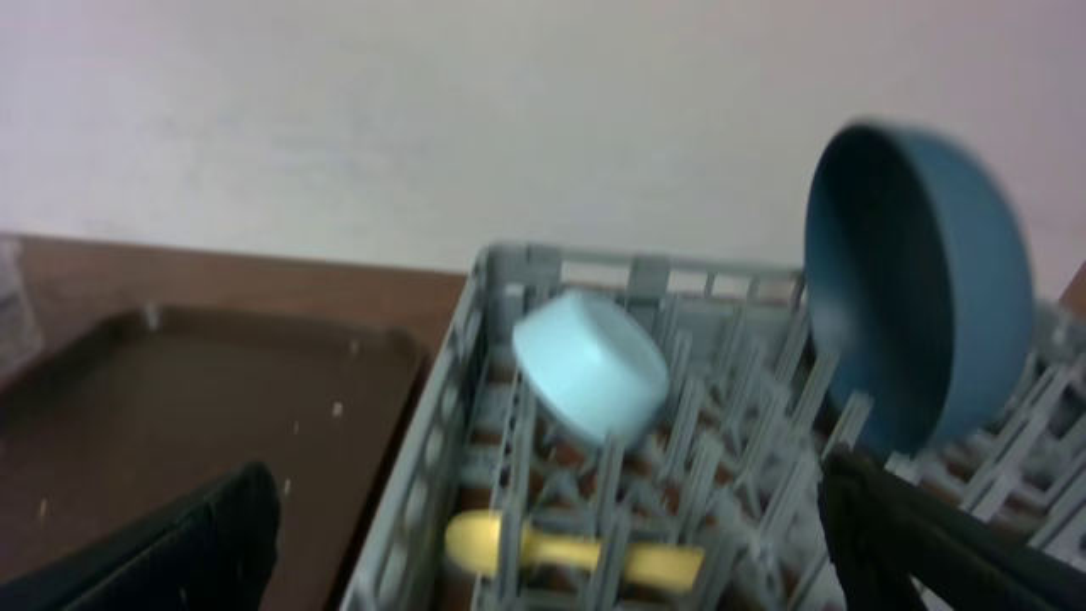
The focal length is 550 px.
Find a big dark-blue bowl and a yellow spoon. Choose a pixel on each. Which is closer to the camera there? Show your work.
Big dark-blue bowl: at (913, 248), depth ~ 35.4 cm
Yellow spoon: at (662, 566), depth ~ 31.0 cm
Depths: 31.0 < 35.4
Closer to the camera: yellow spoon
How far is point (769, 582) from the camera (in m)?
0.323
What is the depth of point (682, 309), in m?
0.502
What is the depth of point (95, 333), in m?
0.489
